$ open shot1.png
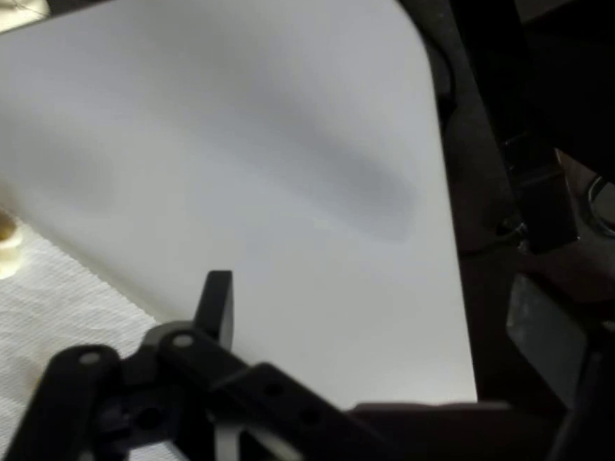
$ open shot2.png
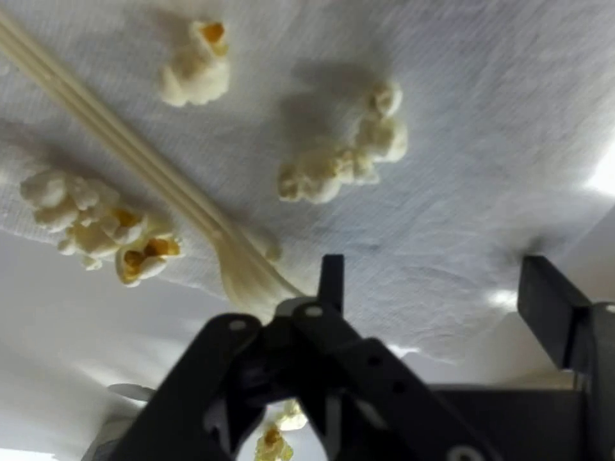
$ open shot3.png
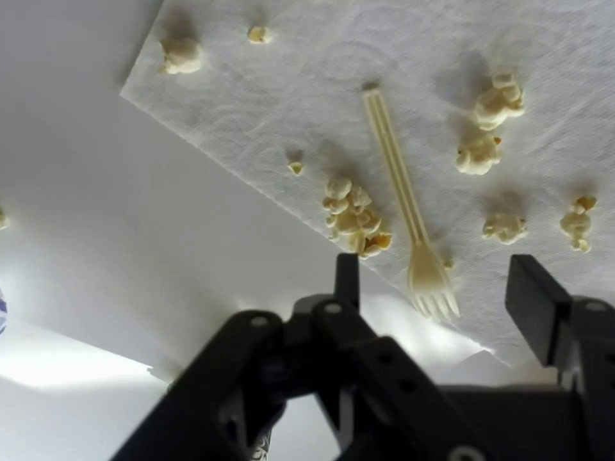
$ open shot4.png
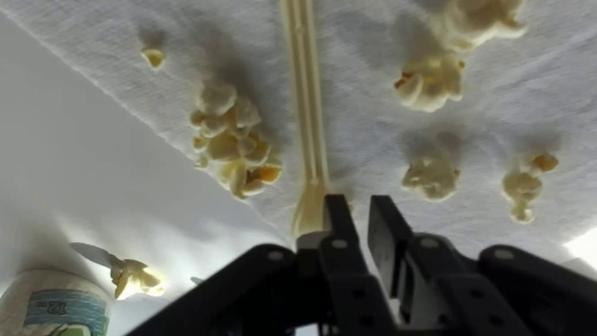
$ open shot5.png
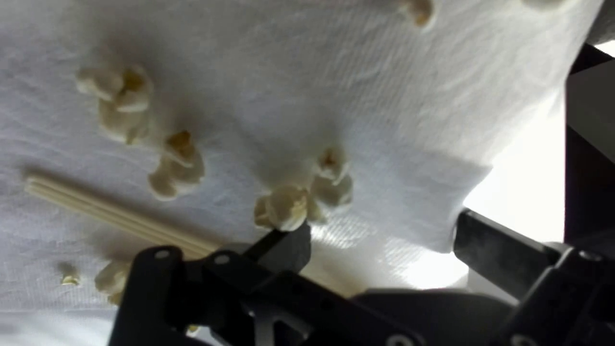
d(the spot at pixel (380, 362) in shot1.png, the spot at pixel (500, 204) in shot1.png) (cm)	81.1
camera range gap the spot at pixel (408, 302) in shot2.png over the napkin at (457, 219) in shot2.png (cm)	2.8
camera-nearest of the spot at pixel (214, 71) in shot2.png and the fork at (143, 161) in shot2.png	spot at pixel (214, 71) in shot2.png
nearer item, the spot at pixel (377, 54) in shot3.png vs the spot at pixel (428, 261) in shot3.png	spot at pixel (377, 54) in shot3.png
